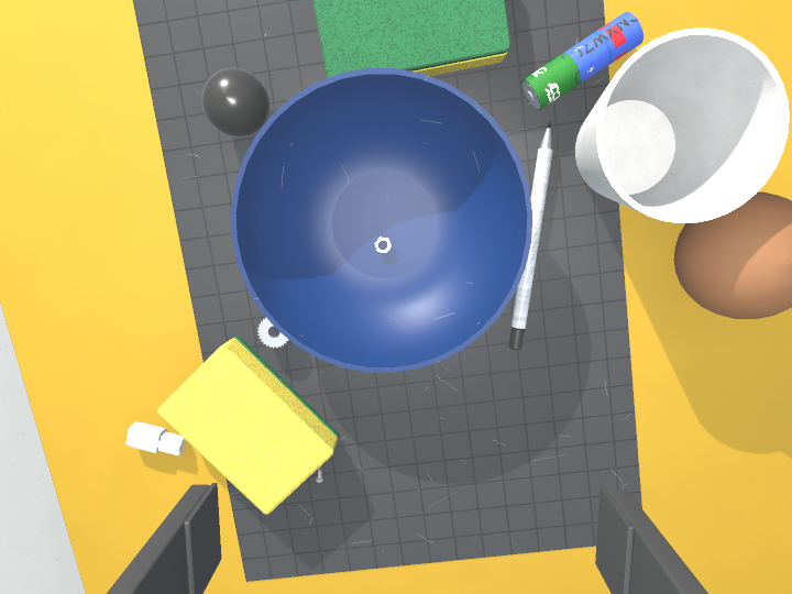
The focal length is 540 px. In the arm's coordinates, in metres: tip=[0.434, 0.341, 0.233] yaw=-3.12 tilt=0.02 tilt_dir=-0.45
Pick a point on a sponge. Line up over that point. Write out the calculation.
Sponge: at (250, 425)
Spot straight below the gripper: (412, 357)
Gap right in the image ≈ -0.104 m
Gap up in the image ≈ -0.049 m
Image right, in the arm's axes = (cos(yaw), sin(yaw)) = (cos(-3.12), sin(-3.12)) = (-1.000, -0.022)
Image up, in the arm's axes = (-sin(yaw), cos(yaw)) = (0.022, -1.000)
Move = gap right × image right + gap up × image up = -0.104 × (-1.000, -0.022) + (-0.049) × (0.022, -1.000) = (0.103, 0.051) m
Target = tip + move = (0.434, 0.341) + (0.103, 0.051) = (0.537, 0.392) m
Distance to move = √(0.103² + 0.051²) = 0.115 m
Lined up to begin with (within 0.02 m)? 0.115 ≥ 0.02, so no
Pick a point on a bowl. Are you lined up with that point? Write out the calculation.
Bowl: at (370, 188)
Spot straight below the gripper: (412, 357)
Gap right in the image ≈ -0.028 m
Gap up in the image ≈ 0.102 m
Image right, in the arm's axes = (cos(yaw), sin(yaw)) = (cos(-3.12), sin(-3.12)) = (-1.000, -0.022)
Image up, in the arm's axes = (-sin(yaw), cos(yaw)) = (0.022, -1.000)
Move = gap right × image right + gap up × image up = -0.028 × (-1.000, -0.022) + 0.102 × (0.022, -1.000) = (0.030, -0.101) m
Target = tip + move = (0.434, 0.341) + (0.030, -0.101) = (0.464, 0.240) m
Distance to move = √(0.030² + (-0.101)²) = 0.105 m
Lined up (within 0.02 m)? 0.105 ≥ 0.02, so no
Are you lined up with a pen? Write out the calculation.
Pen: at (538, 215)
Spot straight below the gripper: (412, 357)
Gap right in the image ≈ 0.080 m
Gap up in the image ≈ 0.084 m
Image right, in the arm's axes = (cos(yaw), sin(yaw)) = (cos(-3.12), sin(-3.12)) = (-1.000, -0.022)
Image up, in the arm's axes = (-sin(yaw), cos(yaw)) = (0.022, -1.000)
Move = gap right × image right + gap up × image up = 0.080 × (-1.000, -0.022) + 0.084 × (0.022, -1.000) = (-0.078, -0.086) m
Target = tip + move = (0.434, 0.341) + (-0.078, -0.086) = (0.356, 0.255) m
Distance to move = √((-0.078)² + (-0.086)²) = 0.116 m
Lined up (within 0.02 m)? 0.116 ≥ 0.02, so no
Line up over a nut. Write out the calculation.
Nut: at (381, 250)
Spot straight below the gripper: (412, 357)
Gap right in the image ≈ -0.021 m
Gap up in the image ≈ 0.062 m
Image right, in the arm's axes = (cos(yaw), sin(yaw)) = (cos(-3.12), sin(-3.12)) = (-1.000, -0.022)
Image up, in the arm's axes = (-sin(yaw), cos(yaw)) = (0.022, -1.000)
Move = gap right × image right + gap up × image up = -0.021 × (-1.000, -0.022) + 0.062 × (0.022, -1.000) = (0.022, -0.062) m
Target = tip + move = (0.434, 0.341) + (0.022, -0.062) = (0.456, 0.279) m
Distance to move = √(0.022² + (-0.062)²) = 0.066 m
Lined up to begin with (within 0.02 m)? 0.066 ≥ 0.02, so no
